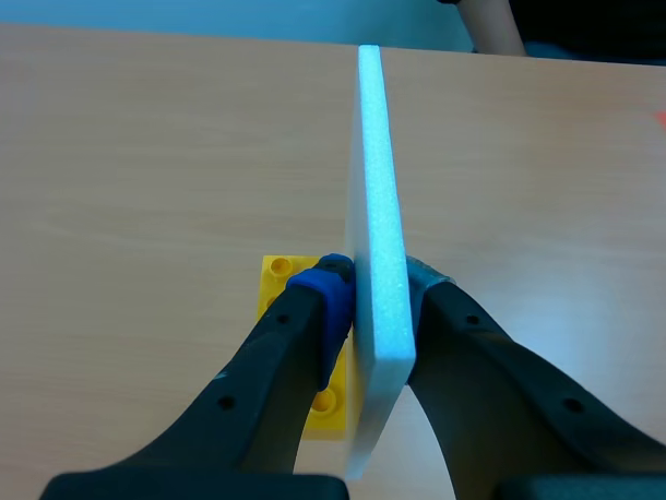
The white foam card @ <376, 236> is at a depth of 0.088 metres.
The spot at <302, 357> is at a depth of 0.086 metres.
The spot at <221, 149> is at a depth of 0.322 metres.
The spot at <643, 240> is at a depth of 0.285 metres.
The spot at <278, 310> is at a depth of 0.091 metres.
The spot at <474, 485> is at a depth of 0.080 metres.
